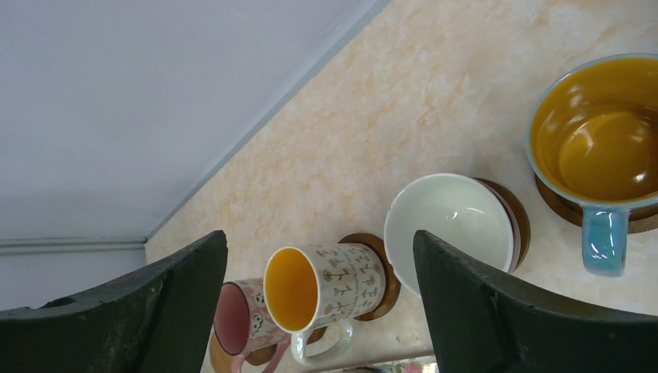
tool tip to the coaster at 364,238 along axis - 15 cm
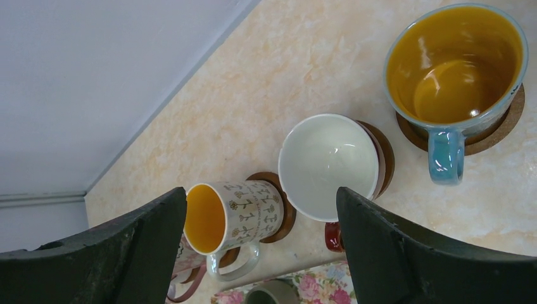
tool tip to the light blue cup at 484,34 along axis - 12 cm
